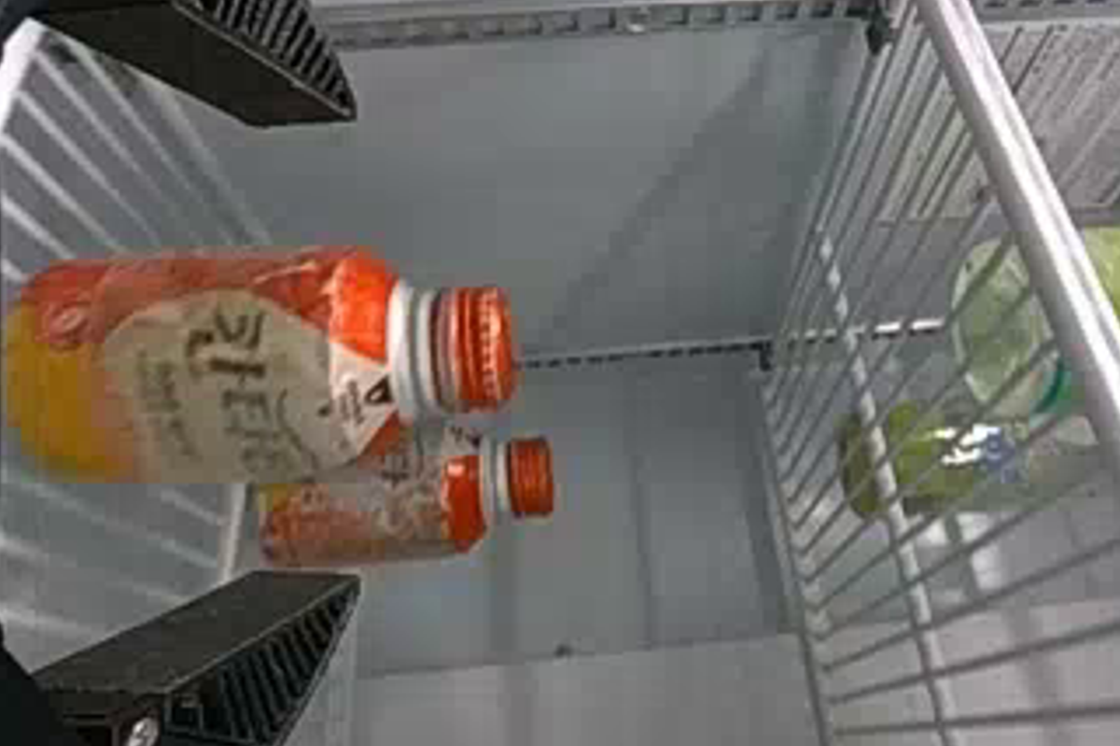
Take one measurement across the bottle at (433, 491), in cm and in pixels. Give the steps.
Actual span ≈ 12.4 cm
Opposite edges: (261, 509), (550, 480)
Span in the image = √((550 - 261)² + (509 - 480)²) = 290 px
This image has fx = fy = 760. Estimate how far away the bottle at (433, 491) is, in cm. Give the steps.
Distance = focal length × actual span / span in the image = 760 × 12.4 / 290 = 32.5 cm
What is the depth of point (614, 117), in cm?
33.5
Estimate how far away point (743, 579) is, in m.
0.501
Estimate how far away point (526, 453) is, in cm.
34.9
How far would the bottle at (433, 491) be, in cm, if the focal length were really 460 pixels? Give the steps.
Distance = focal length × actual span / span in the image = 460 × 12.4 / 290 = 19.7 cm
